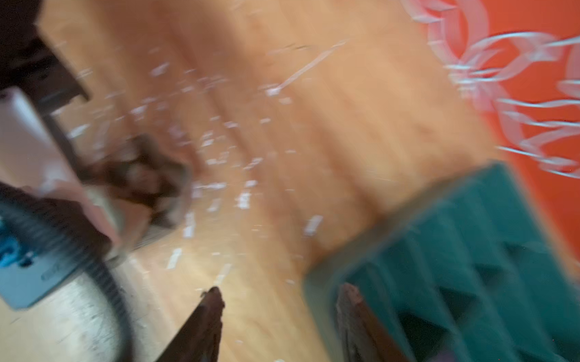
### What's the depth of the point at (469, 306) in this frame?
27.4 cm

### What's the depth of the point at (407, 300) in this frame?
30.0 cm

### What's the depth of the point at (275, 141) in this frame?
29.5 cm

### What's the depth of the point at (117, 127) in this frame?
23.5 cm

